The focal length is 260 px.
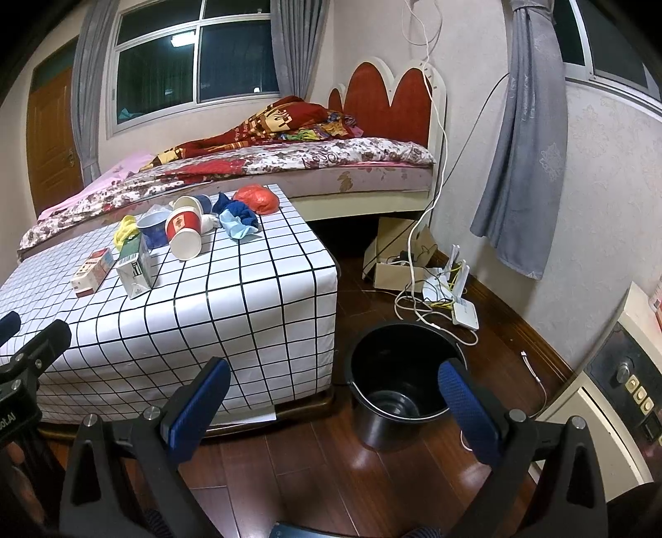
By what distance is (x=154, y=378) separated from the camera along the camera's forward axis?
0.979ft

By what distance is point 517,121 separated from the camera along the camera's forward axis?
464 mm

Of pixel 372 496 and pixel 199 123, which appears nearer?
pixel 372 496

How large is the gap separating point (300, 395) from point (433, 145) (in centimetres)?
108.5

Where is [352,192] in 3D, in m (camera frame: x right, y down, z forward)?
(0.074, -0.353, 0.924)

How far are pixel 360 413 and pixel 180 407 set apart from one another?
45.1 cm

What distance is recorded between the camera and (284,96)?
1718 mm

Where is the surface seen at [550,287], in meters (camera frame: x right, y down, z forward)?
(0.728, 0.007, 0.624)

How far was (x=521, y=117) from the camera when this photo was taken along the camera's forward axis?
17.41 inches

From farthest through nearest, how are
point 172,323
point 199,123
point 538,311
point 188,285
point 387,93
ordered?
point 199,123 → point 387,93 → point 538,311 → point 188,285 → point 172,323

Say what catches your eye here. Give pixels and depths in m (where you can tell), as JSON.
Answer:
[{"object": "green carton", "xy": [135, 265], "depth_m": 0.244}, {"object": "tipped red paper cup", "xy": [184, 231], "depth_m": 0.323}, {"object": "black bucket", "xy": [403, 380], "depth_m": 0.594}, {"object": "white checked cloth", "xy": [257, 289], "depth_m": 0.302}, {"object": "small red-and-white box", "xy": [92, 272]}, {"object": "orange bag", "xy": [257, 198], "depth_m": 0.483}]

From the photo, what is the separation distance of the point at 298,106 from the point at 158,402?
1777 mm

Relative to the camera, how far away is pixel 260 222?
0.46m

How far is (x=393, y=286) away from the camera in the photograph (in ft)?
3.25

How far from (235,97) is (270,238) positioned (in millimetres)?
2130

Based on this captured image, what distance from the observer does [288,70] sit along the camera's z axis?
5.128 ft

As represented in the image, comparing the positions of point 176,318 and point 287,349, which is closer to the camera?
point 176,318

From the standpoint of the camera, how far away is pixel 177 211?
339mm
